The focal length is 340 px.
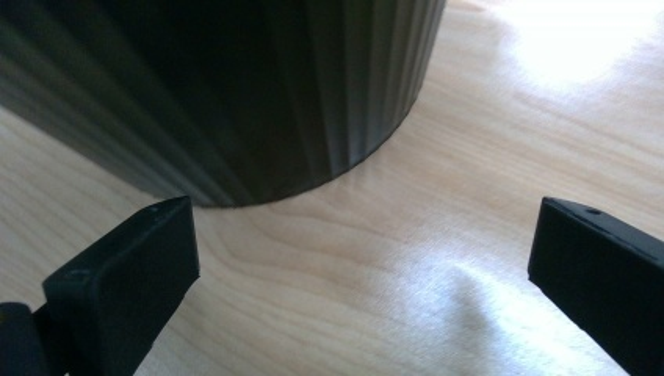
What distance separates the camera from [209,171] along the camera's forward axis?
11.8 centimetres

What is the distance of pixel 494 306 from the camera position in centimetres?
12.4

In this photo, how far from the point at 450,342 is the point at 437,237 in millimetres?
39

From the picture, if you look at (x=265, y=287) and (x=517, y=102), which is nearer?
(x=265, y=287)

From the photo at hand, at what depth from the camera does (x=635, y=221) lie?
13.2 centimetres

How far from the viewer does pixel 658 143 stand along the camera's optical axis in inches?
5.72

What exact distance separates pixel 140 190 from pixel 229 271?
62 mm

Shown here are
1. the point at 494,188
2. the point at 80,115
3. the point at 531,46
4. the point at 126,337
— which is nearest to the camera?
the point at 126,337

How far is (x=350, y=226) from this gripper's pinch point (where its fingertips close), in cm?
3.2

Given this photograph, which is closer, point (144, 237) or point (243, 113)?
point (144, 237)

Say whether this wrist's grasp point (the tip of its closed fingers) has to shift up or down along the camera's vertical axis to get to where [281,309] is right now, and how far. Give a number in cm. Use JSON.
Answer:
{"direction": "down", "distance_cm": 4.0}

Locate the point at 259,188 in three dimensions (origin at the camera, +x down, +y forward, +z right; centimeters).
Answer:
(0.1, 13.7, -2.9)

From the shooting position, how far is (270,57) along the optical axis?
79mm

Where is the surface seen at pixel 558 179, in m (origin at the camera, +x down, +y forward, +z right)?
(-0.003, 0.143, 0.096)

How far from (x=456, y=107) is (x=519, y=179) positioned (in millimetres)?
45

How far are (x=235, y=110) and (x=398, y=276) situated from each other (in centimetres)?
8.6

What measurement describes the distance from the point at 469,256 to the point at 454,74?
0.309ft

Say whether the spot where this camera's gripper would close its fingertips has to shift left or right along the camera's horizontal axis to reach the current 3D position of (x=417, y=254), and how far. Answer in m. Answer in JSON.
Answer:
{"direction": "right", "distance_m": 0.025}

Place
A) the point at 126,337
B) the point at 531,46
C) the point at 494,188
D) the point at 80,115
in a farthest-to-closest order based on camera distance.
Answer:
the point at 531,46, the point at 494,188, the point at 80,115, the point at 126,337

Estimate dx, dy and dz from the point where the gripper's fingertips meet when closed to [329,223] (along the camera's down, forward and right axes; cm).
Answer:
(0.9, 3.2, -1.0)

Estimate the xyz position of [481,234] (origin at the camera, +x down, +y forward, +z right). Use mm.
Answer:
(19, 136, 60)

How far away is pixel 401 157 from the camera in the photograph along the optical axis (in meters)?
0.155

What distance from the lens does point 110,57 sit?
69mm

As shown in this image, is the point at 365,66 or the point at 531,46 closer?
the point at 365,66

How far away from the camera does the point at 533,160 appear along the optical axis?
0.485ft

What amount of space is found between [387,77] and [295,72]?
0.039 metres

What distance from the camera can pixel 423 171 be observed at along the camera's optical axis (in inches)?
5.94
